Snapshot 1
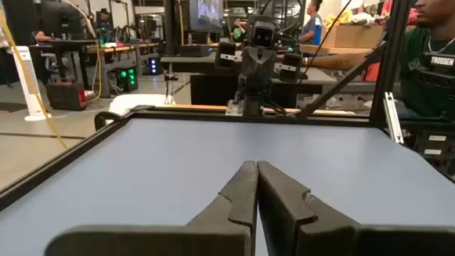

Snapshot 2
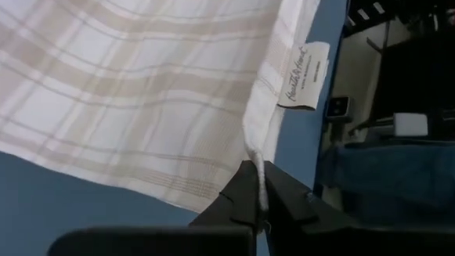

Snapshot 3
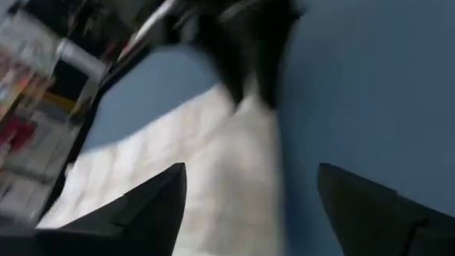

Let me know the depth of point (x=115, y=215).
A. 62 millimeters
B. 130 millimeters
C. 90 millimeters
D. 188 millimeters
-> A
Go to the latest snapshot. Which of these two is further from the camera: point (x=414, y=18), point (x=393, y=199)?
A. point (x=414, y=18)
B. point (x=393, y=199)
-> A
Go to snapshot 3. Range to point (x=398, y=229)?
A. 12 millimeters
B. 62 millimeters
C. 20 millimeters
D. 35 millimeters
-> B
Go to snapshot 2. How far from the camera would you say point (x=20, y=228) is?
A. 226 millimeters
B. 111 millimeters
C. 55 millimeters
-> A
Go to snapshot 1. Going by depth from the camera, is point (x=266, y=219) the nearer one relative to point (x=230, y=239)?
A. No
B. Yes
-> A
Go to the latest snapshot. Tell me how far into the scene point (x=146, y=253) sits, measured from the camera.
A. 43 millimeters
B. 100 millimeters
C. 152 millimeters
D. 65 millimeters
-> D
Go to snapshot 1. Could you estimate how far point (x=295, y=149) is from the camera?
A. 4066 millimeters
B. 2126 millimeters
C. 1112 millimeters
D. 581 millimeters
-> D
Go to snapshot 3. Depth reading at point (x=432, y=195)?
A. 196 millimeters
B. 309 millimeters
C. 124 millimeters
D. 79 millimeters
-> C
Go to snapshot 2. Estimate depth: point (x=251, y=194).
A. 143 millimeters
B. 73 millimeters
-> B
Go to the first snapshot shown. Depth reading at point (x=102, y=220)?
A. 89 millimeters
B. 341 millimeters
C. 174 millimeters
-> B
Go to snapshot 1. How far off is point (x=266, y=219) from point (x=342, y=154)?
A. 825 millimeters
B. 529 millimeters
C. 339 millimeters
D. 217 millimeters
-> B
